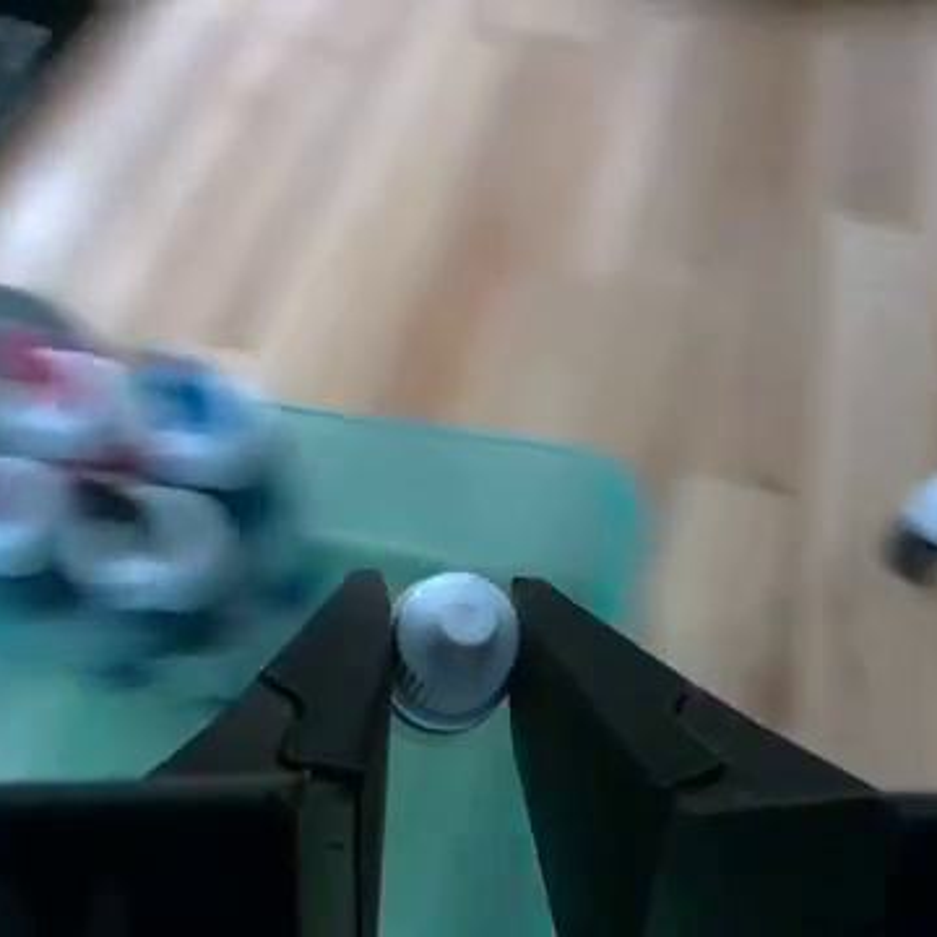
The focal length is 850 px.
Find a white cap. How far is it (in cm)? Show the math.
Position in the image: (459, 625)
Endpoints: (453, 733), (458, 572)
Apparent size = √((458 − 453)² + (733 − 572)²) = 161 px
Physical size ≈ 1.9 cm
Distance = focal length × physical size / apparent size = 850 × 1.9 / 161 = 10.0 cm
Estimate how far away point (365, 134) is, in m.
0.42
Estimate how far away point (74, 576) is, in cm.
22.7
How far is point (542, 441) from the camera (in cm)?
31.4
